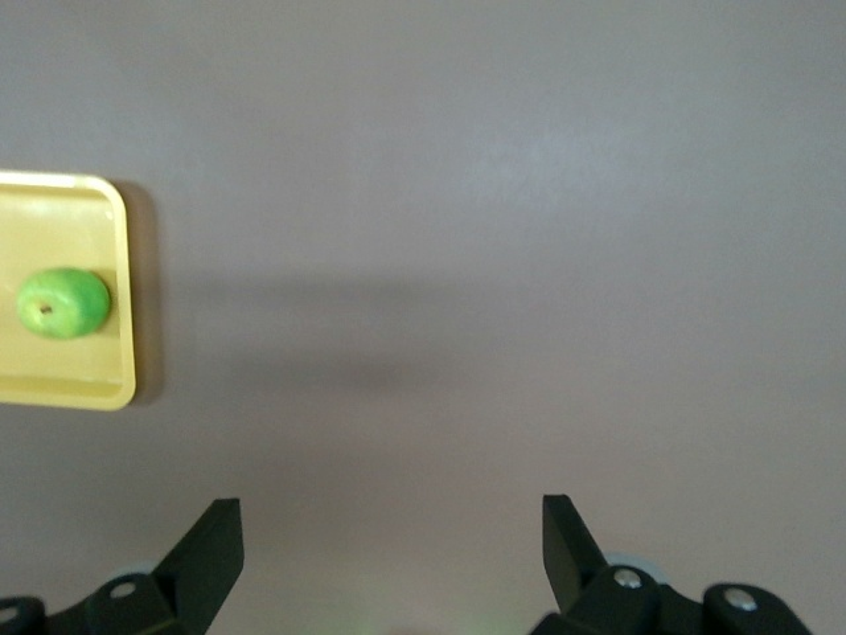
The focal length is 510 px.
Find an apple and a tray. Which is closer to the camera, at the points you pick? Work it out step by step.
Apple: at (62, 303), depth: about 52.3 cm
Tray: at (60, 218), depth: about 57.9 cm
Depths: 52.3 < 57.9
Closer to the camera: apple
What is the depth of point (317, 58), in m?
0.527
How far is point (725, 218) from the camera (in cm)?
52.7
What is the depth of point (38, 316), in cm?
52.6
